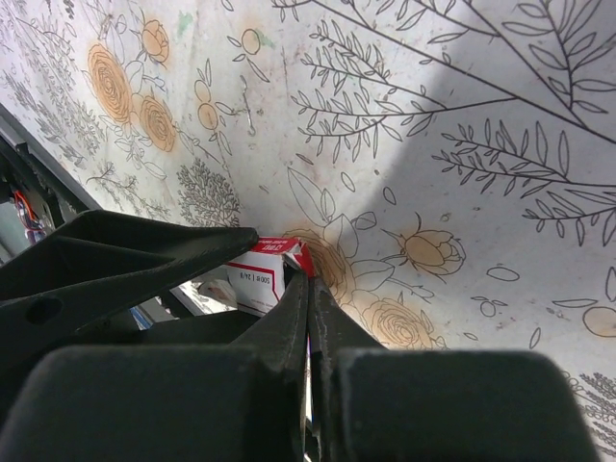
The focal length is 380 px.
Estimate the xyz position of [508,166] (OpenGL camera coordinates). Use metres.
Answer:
(0.049, 0.017, -0.092)

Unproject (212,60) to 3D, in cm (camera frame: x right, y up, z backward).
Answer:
(-3.7, 6.6, -14.1)

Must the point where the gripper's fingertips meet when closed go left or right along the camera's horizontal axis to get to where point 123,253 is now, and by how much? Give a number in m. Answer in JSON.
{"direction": "left", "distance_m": 0.075}

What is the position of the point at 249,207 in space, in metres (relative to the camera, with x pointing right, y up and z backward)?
(-0.027, 0.012, -0.167)

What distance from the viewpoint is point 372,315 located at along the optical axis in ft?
0.485

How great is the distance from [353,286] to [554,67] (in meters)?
0.095

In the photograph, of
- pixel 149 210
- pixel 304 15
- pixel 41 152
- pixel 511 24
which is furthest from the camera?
pixel 41 152

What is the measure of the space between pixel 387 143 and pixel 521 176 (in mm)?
37

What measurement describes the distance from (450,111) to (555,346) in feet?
0.236

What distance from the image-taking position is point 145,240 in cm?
16.8

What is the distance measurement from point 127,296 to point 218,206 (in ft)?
0.210

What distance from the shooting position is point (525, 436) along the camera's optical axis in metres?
0.029

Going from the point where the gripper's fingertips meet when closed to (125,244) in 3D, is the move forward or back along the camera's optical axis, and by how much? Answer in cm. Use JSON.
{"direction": "forward", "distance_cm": 2.1}

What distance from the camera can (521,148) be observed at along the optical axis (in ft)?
0.291

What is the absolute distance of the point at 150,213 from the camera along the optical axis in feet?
0.769

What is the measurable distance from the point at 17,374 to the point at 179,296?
0.154m

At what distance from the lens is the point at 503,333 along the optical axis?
0.114m

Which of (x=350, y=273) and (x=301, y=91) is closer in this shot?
(x=301, y=91)

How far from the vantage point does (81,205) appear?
0.319m

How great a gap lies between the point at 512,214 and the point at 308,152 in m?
0.067

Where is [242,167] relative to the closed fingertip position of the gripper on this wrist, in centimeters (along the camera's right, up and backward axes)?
(-2.8, 4.7, -0.9)

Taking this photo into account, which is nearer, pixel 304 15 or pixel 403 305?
pixel 304 15

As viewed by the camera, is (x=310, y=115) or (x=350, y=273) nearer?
(x=310, y=115)

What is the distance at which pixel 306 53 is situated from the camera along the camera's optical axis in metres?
0.114

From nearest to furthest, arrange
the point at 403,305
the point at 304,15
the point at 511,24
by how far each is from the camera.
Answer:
the point at 511,24
the point at 304,15
the point at 403,305

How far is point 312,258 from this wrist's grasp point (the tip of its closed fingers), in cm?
1.1

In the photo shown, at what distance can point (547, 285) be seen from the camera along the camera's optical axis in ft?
0.326
